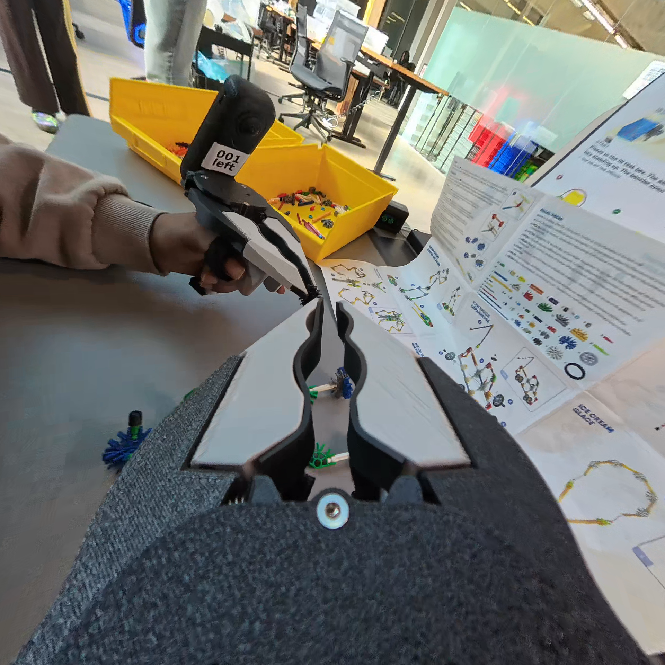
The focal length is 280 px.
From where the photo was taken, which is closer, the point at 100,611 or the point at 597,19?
the point at 100,611

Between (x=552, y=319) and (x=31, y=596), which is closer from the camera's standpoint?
(x=31, y=596)

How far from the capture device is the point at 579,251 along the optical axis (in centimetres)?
30.9

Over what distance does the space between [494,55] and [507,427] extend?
18.789 ft

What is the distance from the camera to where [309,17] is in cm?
367.4

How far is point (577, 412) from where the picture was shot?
305 millimetres

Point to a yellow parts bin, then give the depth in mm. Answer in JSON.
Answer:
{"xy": [324, 201], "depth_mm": 681}

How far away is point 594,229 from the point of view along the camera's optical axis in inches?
11.75

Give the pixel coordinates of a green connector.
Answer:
[320,459]

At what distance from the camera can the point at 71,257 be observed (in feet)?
0.964

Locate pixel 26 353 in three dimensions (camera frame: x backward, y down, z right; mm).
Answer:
(-254, 19, -278)

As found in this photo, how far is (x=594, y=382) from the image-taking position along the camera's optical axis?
0.292 metres

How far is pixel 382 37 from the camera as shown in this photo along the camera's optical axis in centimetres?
324.3

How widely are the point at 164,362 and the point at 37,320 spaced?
0.124 m

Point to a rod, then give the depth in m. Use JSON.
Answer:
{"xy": [324, 389], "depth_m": 0.322}

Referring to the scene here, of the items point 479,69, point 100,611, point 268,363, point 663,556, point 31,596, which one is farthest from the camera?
point 479,69

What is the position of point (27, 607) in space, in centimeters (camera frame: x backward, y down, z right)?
(-16.7, 16.4, -18.2)

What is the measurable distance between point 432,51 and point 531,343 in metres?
6.907

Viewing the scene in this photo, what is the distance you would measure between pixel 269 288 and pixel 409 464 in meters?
0.256

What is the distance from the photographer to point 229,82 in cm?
22.0
